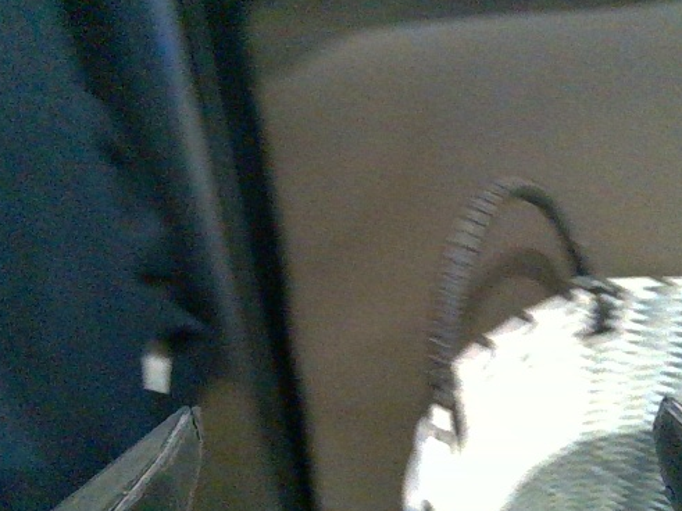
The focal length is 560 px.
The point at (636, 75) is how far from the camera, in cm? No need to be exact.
about 30 centimeters
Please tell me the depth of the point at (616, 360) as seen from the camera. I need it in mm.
about 340 millimeters
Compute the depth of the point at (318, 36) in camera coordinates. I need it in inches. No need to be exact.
about 12 inches
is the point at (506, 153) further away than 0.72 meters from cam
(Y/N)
N
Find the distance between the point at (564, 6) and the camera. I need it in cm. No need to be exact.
about 29 centimeters
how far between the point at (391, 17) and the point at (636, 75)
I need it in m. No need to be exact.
about 0.14 meters
